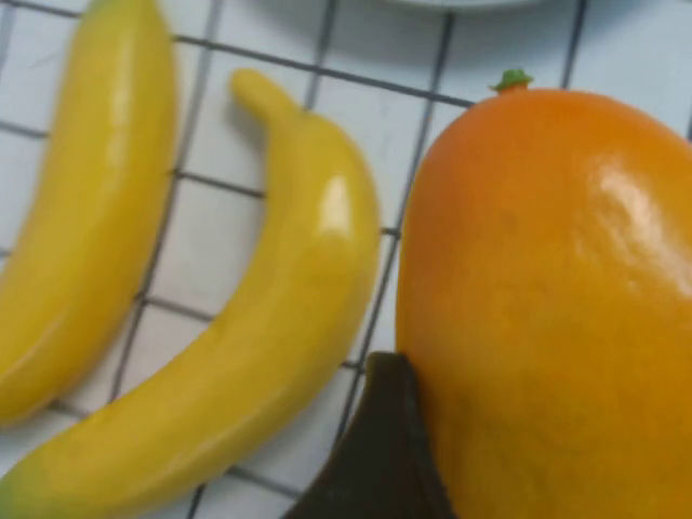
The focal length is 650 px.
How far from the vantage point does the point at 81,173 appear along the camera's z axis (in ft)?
0.628

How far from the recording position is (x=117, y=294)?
20.4 centimetres

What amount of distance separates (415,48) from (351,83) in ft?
0.073

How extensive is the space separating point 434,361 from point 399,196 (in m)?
0.113

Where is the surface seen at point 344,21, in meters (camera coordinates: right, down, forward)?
(0.001, -0.077, 0.203)

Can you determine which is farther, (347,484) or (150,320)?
(150,320)

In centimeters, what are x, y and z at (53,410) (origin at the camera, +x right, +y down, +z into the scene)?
(-9.7, 4.8, 22.2)

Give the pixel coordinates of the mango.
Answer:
(551, 304)

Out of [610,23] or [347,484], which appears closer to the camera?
[347,484]

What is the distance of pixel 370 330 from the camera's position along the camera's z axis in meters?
0.203

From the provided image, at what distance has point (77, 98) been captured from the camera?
0.636 feet

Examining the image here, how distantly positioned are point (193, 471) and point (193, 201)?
0.283ft

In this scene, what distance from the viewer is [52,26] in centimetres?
22.8

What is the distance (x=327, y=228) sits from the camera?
0.562 feet

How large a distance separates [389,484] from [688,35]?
177 millimetres

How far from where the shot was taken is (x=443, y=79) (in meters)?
0.201

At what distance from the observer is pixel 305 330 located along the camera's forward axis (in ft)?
0.571

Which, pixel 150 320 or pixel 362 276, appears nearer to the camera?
pixel 362 276
